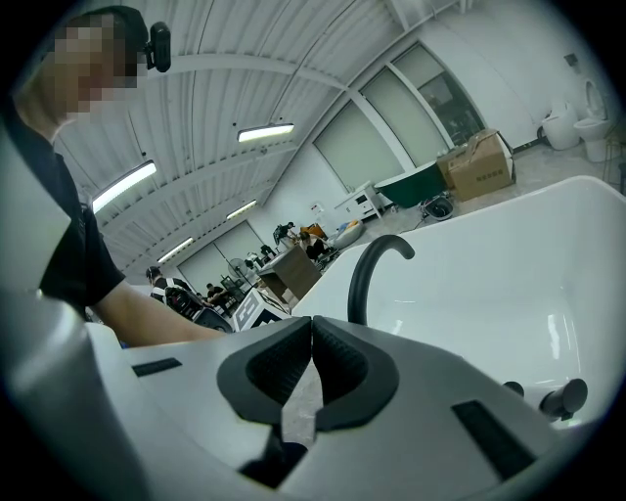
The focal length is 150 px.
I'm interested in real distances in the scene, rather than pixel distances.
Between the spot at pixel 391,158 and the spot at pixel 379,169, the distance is forty-one centimetres.
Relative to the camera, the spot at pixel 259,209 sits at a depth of five hundred eighty centimetres.
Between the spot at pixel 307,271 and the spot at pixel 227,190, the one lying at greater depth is the spot at pixel 227,190.
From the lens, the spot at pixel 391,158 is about two hundred seventy-eight centimetres away.
